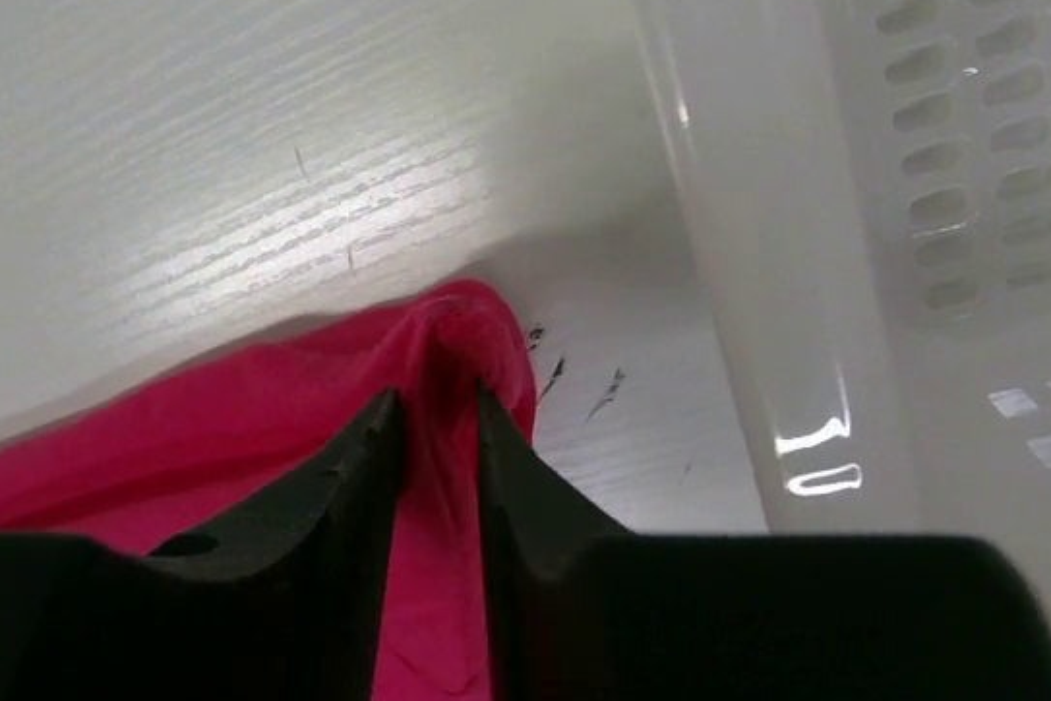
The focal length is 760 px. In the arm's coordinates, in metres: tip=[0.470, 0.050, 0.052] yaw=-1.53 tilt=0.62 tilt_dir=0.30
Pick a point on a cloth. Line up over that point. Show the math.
Cloth: pixel (142, 469)
Spot straight below the gripper: (450, 382)
Gap right in the picture ≈ -0.083 m
Gap up in the picture ≈ -0.033 m
Picture right, in the arm's axes = (cos(yaw), sin(yaw)) = (cos(-1.53), sin(-1.53)) = (0.041, -0.999)
Picture up, in the arm's axes = (-sin(yaw), cos(yaw)) = (0.999, 0.041)
Move = gap right · picture right + gap up · picture up = -0.083 · (0.041, -0.999) + (-0.033) · (0.999, 0.041) = (-0.036, 0.082) m
New position = tip + move = (0.470, 0.050) + (-0.036, 0.082) = (0.434, 0.132) m
Distance to move = √((-0.036)² + 0.082²) = 0.090 m
Already lined up (within 0.02 m)? 0.090 ≥ 0.02, so no
